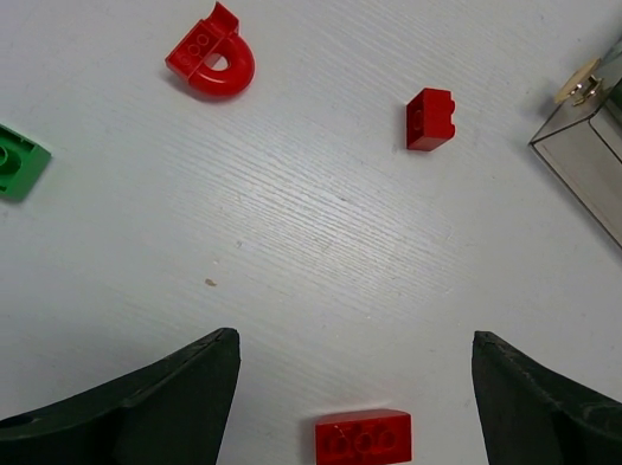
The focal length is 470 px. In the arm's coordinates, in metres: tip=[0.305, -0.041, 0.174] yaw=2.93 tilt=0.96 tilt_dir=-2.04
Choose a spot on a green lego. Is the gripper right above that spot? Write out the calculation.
Green lego: at (25, 159)
Going straight down, the gripper lands at: (279, 322)
Error right in the image ≈ -0.140 m
Error up in the image ≈ 0.090 m
Image right, in the arm's axes = (cos(yaw), sin(yaw)) = (cos(2.93), sin(2.93)) = (-0.978, 0.210)
Image up, in the arm's axes = (-sin(yaw), cos(yaw)) = (-0.210, -0.978)
Move = error right × image right + error up × image up = -0.140 × (-0.978, 0.210) + 0.090 × (-0.210, -0.978) = (0.118, -0.117) m
Goal = tip + move = (0.305, -0.041) + (0.118, -0.117) = (0.423, -0.158) m
Distance to move = √(0.118² + (-0.117)²) = 0.166 m
Lined up (within 0.02 m)? 0.166 ≥ 0.02, so no
